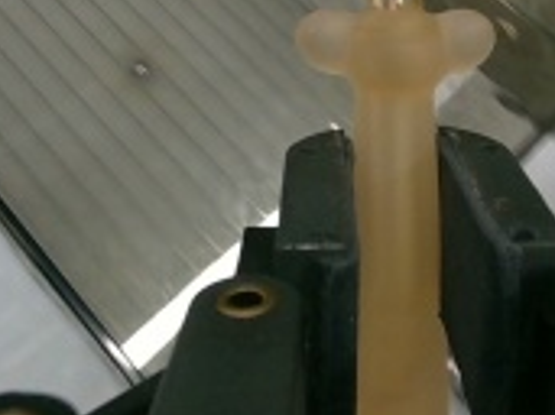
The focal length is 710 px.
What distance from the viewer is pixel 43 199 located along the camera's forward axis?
0.251 m

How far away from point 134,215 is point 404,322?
17.5cm

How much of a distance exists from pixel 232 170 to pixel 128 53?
0.216 ft

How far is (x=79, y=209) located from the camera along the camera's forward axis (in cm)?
25.0

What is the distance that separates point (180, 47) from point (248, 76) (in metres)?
0.030

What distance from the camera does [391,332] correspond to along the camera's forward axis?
0.090 m

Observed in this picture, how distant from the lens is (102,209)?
25.1 cm

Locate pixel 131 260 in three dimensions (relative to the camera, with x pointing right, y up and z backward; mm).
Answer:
(-48, -17, -244)

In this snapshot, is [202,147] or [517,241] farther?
[202,147]

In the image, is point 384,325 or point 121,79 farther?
point 121,79

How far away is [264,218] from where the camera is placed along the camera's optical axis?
251 mm

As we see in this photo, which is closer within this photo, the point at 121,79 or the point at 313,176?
the point at 313,176

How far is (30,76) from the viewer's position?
27.1 centimetres

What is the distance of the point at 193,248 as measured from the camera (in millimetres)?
247

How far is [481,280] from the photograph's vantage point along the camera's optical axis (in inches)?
2.80

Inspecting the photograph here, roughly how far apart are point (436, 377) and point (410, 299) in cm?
1.1

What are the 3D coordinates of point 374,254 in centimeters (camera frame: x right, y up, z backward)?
(1.2, -0.6, -8.8)

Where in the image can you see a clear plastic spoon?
(387, 59)
